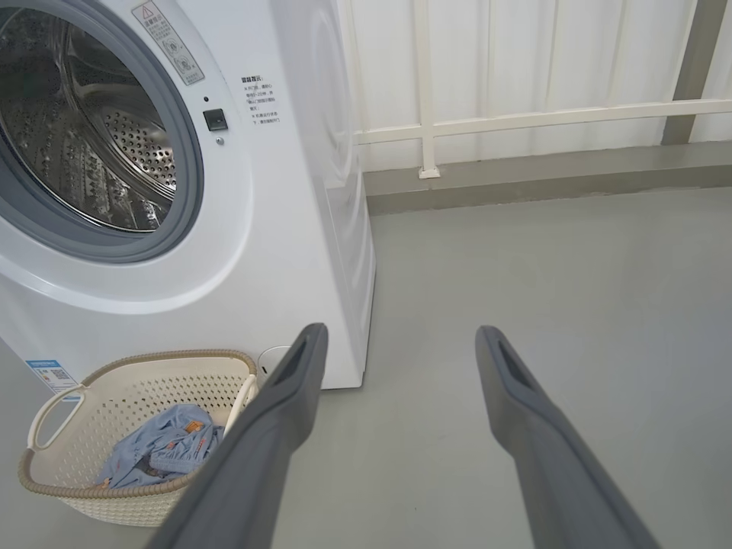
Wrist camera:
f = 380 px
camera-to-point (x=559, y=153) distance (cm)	126
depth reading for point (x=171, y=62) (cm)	38
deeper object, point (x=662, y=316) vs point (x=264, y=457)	point (x=662, y=316)
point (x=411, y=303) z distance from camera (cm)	81
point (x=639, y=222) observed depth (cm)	95
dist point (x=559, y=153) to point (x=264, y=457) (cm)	145
